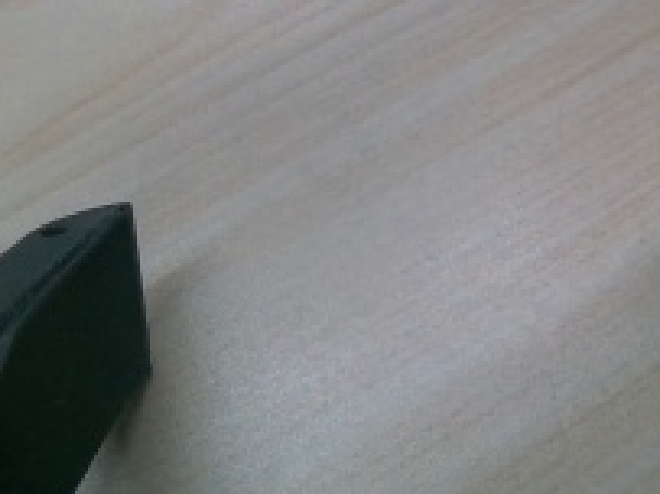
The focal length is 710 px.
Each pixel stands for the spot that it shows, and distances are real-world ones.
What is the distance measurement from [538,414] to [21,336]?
66 mm

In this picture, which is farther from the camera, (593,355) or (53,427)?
(593,355)

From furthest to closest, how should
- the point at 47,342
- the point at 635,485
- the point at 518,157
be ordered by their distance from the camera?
the point at 518,157, the point at 635,485, the point at 47,342

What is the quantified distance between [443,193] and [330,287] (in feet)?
0.08

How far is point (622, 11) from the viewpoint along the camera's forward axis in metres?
0.12

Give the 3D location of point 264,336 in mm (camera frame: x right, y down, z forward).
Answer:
(-9, 13, 104)

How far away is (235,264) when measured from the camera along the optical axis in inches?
4.30

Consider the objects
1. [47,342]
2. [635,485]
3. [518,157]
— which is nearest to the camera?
[47,342]

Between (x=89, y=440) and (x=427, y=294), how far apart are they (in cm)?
5.0

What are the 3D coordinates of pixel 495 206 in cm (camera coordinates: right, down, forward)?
(2.6, -0.6, 11.0)

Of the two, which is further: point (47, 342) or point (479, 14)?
point (479, 14)

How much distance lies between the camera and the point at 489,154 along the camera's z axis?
114mm

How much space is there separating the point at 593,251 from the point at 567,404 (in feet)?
0.08

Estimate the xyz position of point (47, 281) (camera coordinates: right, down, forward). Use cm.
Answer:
(-2.7, 0.3, 7.1)

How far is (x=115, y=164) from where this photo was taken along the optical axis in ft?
0.39

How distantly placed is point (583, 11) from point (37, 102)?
99mm

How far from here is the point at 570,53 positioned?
0.12 m

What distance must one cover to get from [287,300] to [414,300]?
19mm

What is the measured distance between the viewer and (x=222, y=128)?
0.391 feet

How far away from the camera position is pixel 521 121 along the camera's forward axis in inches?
4.56

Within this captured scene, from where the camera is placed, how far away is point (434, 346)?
102 millimetres

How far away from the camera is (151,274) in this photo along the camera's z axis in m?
0.11

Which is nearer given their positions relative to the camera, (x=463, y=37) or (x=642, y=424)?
(x=642, y=424)
